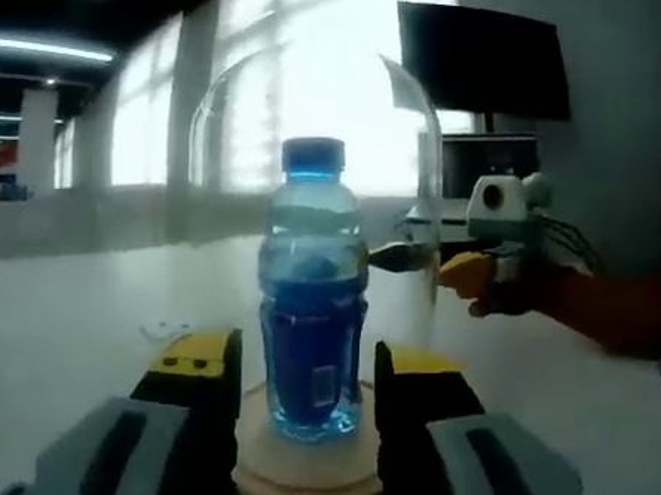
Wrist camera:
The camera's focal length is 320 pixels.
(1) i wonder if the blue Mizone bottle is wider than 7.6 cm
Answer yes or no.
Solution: No.
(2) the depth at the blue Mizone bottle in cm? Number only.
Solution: 17.0
